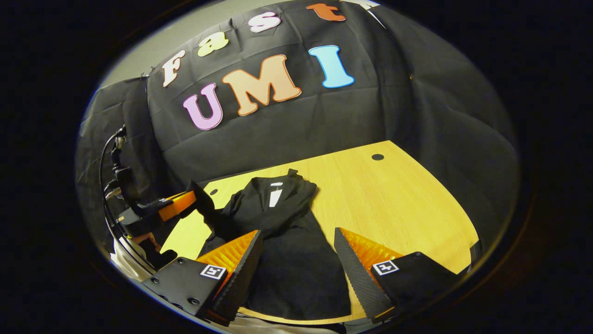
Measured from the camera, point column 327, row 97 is 25.5 inches away.
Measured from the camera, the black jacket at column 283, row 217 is 16.7 inches away.
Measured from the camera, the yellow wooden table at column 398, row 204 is 13.8 inches away.
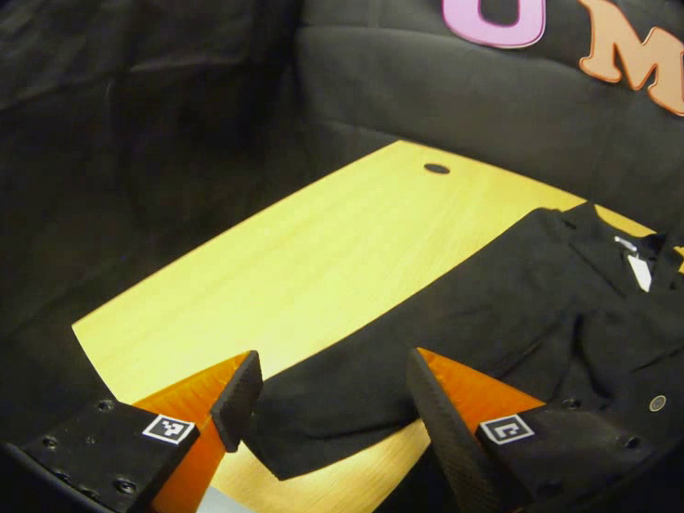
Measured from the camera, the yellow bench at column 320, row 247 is 12.2 inches away.
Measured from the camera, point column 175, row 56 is 15.1 inches away.
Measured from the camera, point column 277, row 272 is 11.0 inches away.
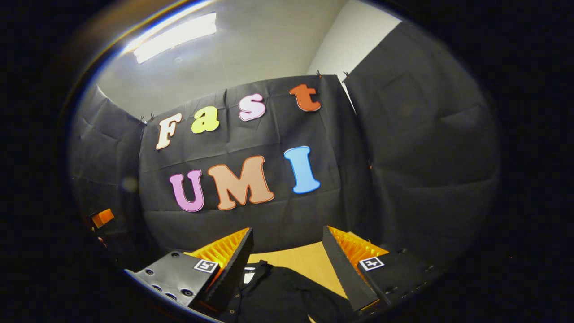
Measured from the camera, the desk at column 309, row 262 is 22.1 inches away.
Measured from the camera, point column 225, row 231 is 31.4 inches away.
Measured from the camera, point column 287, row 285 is 15.6 inches away.
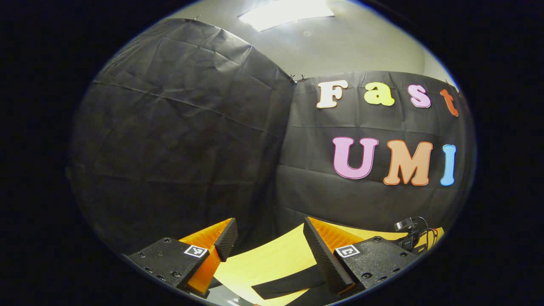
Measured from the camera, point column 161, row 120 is 15.3 inches away.
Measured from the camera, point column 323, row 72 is 46.5 inches away.
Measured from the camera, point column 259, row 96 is 33.5 inches away.
